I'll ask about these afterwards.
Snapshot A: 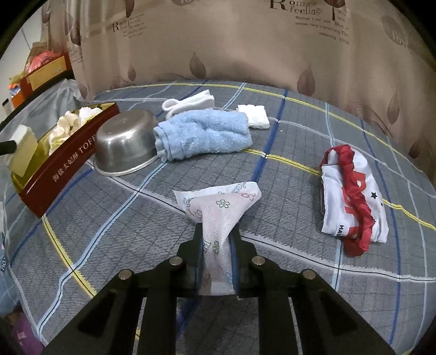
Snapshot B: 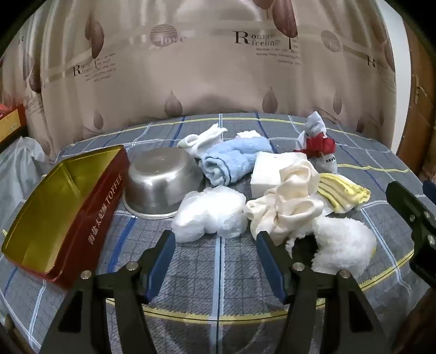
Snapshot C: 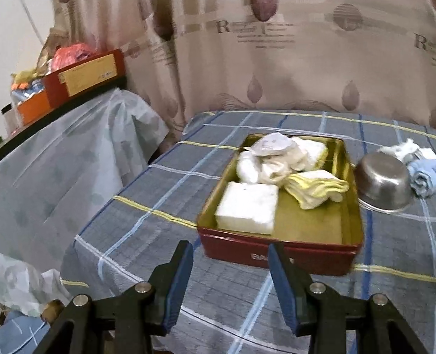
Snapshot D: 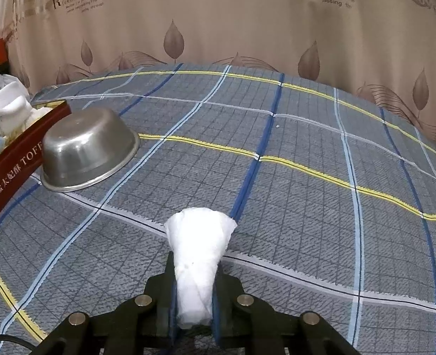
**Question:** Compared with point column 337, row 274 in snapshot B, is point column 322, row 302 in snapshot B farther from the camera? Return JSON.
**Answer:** {"result": true}

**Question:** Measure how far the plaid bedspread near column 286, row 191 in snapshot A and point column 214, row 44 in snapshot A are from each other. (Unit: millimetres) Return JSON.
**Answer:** {"result_mm": 397}

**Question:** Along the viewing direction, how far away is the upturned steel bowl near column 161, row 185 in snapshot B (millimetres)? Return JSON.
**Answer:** {"result_mm": 180}

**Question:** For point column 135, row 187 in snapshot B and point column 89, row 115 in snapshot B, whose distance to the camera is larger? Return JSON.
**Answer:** {"result": "point column 89, row 115 in snapshot B"}

